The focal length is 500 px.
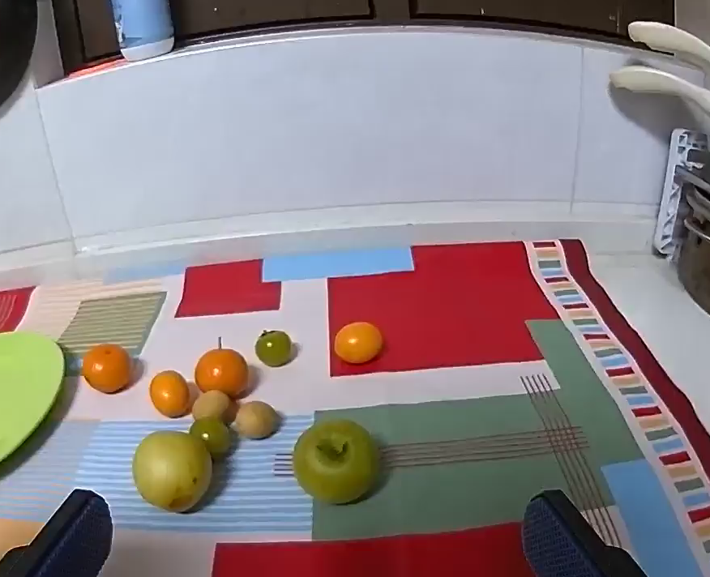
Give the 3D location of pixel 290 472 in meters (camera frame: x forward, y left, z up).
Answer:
(0.297, 0.040, -0.115)

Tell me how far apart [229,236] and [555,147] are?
1.224 ft

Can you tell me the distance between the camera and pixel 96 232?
20.63 inches

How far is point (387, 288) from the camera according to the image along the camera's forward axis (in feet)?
1.596

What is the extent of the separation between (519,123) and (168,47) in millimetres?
379

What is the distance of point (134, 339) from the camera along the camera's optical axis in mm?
434

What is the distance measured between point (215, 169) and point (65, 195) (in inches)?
7.21

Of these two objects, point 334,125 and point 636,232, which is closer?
point 334,125

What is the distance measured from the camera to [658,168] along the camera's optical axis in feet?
1.722

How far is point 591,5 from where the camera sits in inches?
19.19

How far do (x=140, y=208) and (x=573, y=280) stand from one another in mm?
474

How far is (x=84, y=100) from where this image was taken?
449mm

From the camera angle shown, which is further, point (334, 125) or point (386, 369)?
point (334, 125)

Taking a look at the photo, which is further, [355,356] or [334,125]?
[334,125]

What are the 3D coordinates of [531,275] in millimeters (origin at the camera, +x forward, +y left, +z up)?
(500, -184, 17)

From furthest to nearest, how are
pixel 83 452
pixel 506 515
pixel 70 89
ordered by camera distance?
pixel 70 89 > pixel 83 452 > pixel 506 515

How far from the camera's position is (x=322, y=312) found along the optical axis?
1.514ft

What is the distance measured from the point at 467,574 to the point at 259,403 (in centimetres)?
17.4

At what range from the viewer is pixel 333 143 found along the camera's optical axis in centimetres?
50.1

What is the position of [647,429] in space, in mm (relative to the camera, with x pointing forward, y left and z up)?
(310, -216, -96)

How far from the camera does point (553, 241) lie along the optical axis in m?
0.548

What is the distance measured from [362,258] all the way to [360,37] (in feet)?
0.753

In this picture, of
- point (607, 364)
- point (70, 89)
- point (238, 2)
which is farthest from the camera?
point (238, 2)
